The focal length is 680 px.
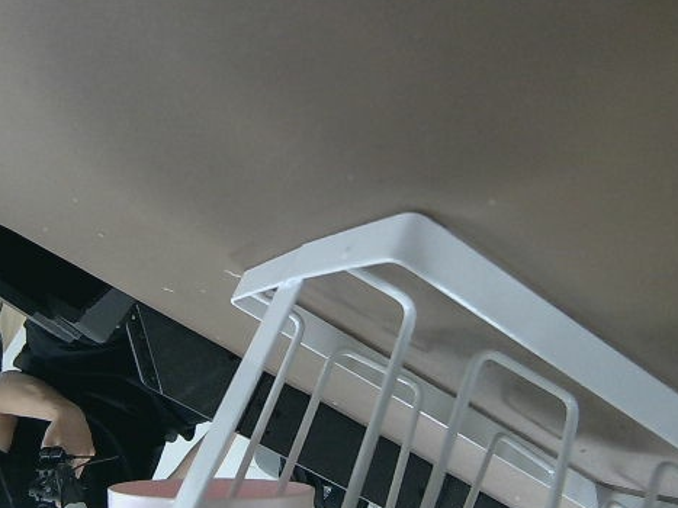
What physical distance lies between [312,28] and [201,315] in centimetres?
29.8

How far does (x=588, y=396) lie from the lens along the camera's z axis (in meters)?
0.234

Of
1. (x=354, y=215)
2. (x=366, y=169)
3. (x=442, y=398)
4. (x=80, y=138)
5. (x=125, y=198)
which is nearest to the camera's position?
(x=366, y=169)

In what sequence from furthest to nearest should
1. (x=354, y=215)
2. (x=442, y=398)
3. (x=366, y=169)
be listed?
(x=442, y=398) > (x=354, y=215) > (x=366, y=169)

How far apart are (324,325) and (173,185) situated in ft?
0.327

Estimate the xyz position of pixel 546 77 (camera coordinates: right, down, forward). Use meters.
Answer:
(0.033, -0.028, 0.112)

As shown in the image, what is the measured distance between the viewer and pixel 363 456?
0.193 meters

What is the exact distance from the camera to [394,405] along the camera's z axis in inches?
15.20

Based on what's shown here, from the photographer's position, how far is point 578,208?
0.141 meters

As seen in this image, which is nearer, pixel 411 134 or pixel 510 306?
pixel 411 134

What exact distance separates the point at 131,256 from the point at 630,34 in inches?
11.10

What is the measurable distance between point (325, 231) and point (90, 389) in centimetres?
134.6

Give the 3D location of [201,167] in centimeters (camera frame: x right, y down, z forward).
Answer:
(-4.2, -2.6, 20.3)

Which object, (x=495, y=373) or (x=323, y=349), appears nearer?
(x=495, y=373)

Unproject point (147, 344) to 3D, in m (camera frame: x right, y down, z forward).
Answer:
(-0.132, 0.063, 0.459)

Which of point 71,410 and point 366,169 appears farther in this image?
point 71,410

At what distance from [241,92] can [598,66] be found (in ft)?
0.259

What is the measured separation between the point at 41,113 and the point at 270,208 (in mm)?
83

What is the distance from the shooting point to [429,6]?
10.9cm

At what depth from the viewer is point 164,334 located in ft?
1.502

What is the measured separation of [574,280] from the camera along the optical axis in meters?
0.169

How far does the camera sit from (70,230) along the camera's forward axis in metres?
0.342

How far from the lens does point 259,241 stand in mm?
238
